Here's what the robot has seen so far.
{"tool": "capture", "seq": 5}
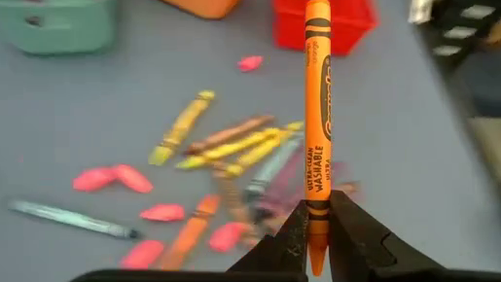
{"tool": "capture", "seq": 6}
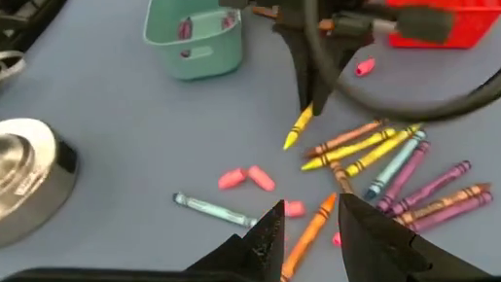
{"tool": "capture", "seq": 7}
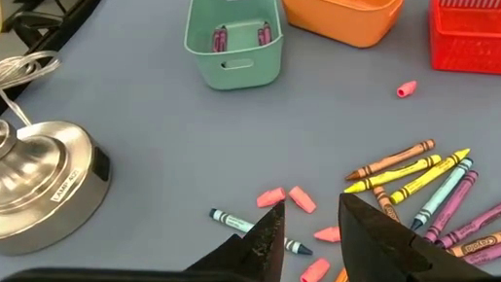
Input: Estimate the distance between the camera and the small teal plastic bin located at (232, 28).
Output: about 44.8 centimetres
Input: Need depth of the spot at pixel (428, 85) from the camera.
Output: about 33.1 centimetres
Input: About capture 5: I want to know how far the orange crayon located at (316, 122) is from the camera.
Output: about 9.5 centimetres
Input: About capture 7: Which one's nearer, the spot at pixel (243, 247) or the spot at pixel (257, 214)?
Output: the spot at pixel (243, 247)
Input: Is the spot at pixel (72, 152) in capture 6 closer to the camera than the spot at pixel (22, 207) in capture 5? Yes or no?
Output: no
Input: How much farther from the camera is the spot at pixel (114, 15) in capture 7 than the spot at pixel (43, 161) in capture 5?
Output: 26.6 centimetres
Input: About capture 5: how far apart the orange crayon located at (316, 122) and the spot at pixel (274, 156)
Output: about 18.7 centimetres
